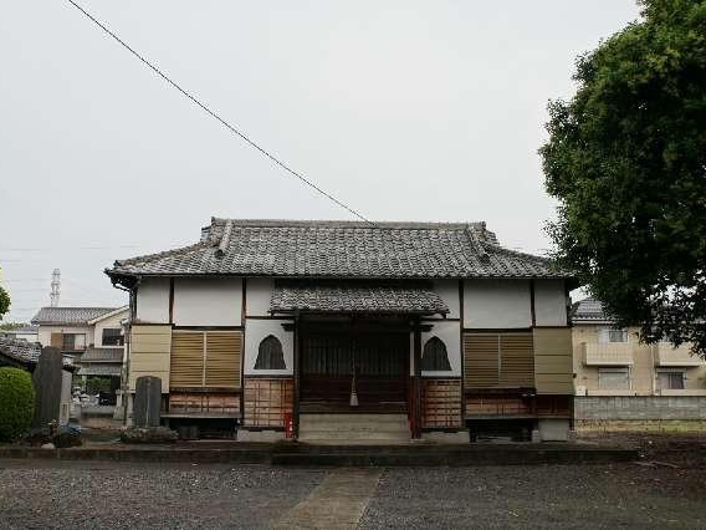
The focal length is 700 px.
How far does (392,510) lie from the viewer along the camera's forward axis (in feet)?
31.7

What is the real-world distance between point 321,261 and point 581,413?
14.0m

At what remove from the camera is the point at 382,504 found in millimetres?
10190

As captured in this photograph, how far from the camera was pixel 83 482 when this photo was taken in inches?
469

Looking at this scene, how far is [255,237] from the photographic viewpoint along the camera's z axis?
2169cm

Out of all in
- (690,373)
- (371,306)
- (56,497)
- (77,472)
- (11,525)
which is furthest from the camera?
(690,373)

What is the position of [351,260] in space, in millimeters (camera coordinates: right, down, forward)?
(-54, -122, 19953)

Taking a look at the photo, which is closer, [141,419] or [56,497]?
[56,497]

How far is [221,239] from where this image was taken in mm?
20855

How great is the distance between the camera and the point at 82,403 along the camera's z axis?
36.5 m

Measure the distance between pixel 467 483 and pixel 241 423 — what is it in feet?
25.6

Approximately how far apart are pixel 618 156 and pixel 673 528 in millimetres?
6041

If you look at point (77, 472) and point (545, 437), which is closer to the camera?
point (77, 472)

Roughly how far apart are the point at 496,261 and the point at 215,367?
8.33 meters

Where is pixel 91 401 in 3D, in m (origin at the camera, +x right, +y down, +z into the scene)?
(-15.86, 8.25, 42.57)

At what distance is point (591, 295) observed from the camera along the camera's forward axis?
45.4 ft

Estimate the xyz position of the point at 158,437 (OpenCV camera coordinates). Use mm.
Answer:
(-4643, 4109, 16772)

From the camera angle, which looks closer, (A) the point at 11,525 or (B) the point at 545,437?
(A) the point at 11,525

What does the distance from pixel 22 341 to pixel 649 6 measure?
2226 cm

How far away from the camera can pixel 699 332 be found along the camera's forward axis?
14162 millimetres

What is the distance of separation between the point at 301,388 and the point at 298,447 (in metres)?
3.08

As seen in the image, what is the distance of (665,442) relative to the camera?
19.9 meters

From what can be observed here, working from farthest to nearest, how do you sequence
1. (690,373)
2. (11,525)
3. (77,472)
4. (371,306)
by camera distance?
1. (690,373)
2. (371,306)
3. (77,472)
4. (11,525)
